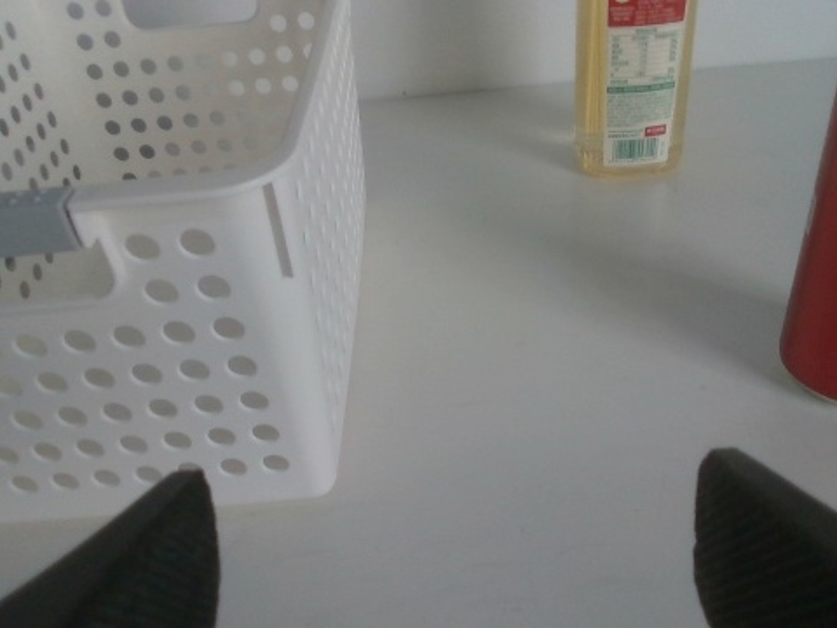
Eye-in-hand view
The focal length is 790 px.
Prompt: Looking through the wrist camera, on which side of the gripper would you not find the yellow bottle at 633,32: right or left?
Response: left

Prompt: Without any mirroring error, which side of the gripper does the yellow bottle at 633,32 show up on in the camera image, right or left?
Response: right

